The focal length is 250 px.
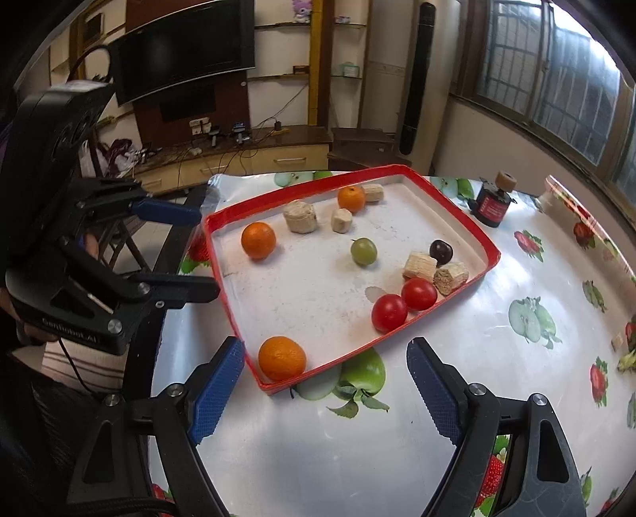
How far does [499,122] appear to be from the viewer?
1.082 meters

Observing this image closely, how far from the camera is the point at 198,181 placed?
156.8 cm

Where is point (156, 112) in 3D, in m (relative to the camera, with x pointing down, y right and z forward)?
(-1.365, -1.418, 1.366)

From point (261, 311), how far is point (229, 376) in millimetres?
120

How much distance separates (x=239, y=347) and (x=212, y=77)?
2.139 meters

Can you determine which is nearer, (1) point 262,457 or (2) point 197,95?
(1) point 262,457

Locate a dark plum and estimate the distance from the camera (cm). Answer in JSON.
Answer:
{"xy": [440, 251], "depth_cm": 24.6}

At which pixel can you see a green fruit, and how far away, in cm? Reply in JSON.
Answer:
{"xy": [364, 251], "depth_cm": 23.9}

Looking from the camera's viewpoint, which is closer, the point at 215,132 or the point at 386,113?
the point at 215,132

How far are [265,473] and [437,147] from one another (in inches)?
93.79

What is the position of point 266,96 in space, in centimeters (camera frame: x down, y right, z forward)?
(-144.4, -47.2, 156.5)

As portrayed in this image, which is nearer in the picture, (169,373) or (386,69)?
(169,373)

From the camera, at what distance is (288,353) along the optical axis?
160 mm

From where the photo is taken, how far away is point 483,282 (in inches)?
9.94

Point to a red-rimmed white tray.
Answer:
(453,203)

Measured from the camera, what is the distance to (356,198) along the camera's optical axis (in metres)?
0.285

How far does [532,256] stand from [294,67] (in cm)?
199.7

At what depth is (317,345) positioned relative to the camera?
0.197 m

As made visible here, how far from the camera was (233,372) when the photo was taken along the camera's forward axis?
3.95 inches

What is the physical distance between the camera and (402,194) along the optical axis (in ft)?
1.109
